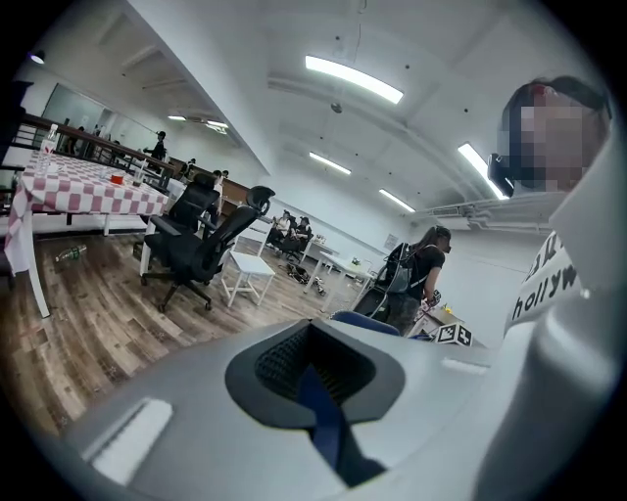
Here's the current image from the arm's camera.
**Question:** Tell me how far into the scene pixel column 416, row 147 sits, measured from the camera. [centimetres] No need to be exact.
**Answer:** About 217 cm.

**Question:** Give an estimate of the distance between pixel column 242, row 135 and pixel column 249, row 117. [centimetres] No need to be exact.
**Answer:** Close to 40 cm.

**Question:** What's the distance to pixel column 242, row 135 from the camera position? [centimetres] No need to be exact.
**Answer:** Its depth is about 250 cm.

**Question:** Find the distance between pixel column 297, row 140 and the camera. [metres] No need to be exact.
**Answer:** It's 3.96 m away.

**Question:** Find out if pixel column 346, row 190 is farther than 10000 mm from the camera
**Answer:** no

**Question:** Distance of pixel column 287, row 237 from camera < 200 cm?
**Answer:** no

